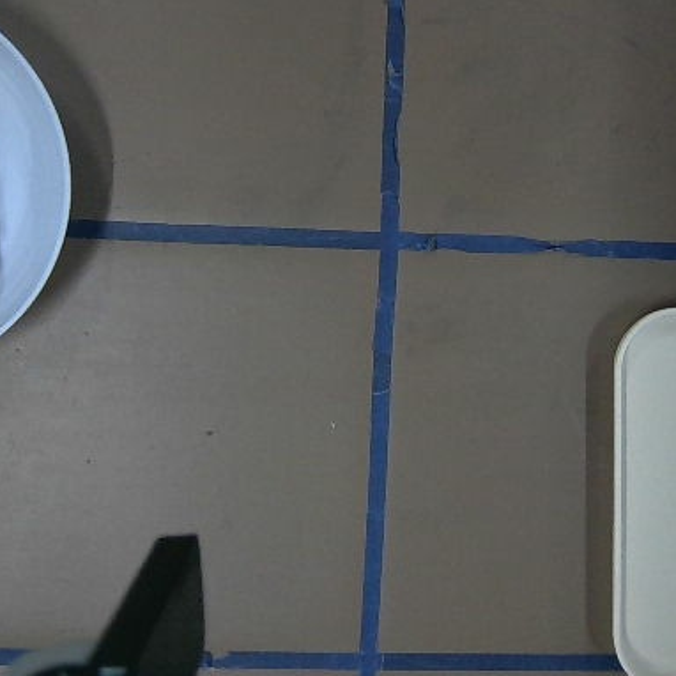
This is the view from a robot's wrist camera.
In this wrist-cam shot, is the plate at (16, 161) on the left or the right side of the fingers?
Left.
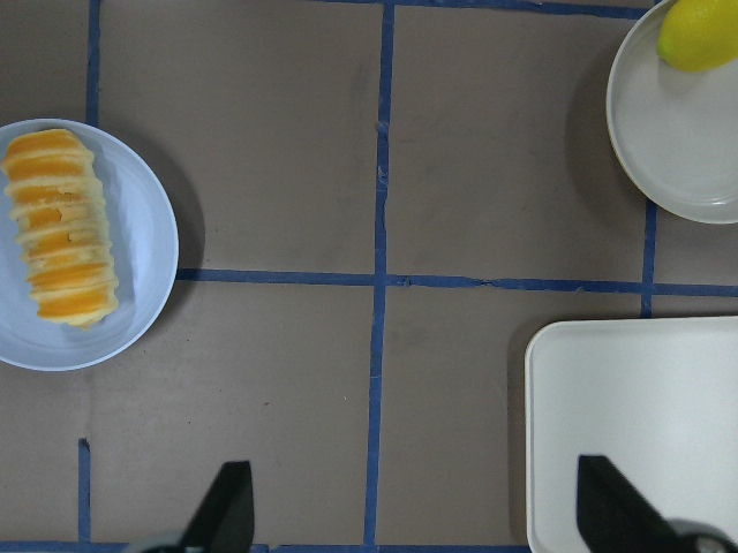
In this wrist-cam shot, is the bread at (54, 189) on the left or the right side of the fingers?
Left.
